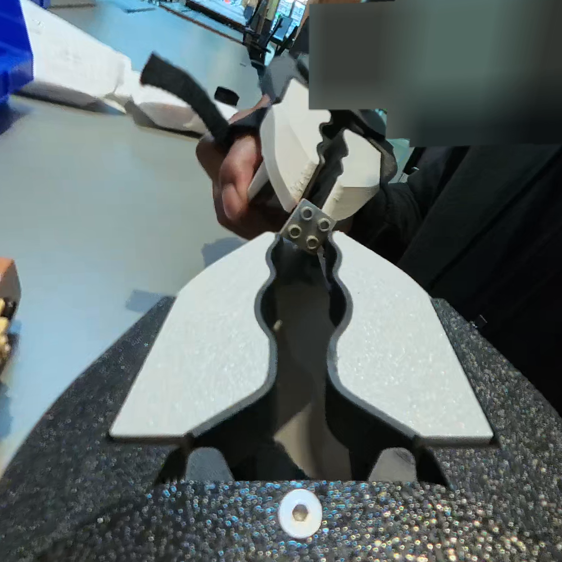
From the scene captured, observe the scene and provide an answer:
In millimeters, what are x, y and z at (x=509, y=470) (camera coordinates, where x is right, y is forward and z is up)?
(37, 57, -30)

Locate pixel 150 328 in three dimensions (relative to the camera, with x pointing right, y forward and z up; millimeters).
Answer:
(-30, 87, -11)

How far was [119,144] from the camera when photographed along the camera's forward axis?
0.400m

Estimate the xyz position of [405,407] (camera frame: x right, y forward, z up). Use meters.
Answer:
(0.023, 0.067, -0.023)

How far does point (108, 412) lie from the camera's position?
0.069 meters

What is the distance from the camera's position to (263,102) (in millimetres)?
222

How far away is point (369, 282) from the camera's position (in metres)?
0.098

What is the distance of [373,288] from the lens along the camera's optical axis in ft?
0.315

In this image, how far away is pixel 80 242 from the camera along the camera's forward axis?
0.260 metres

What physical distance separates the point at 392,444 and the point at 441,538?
0.060ft

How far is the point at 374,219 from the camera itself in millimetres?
335

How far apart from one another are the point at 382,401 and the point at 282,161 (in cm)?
10.6

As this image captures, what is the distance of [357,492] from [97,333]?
19.2 cm

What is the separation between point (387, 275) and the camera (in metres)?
0.101

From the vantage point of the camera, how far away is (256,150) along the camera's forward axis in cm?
18.7
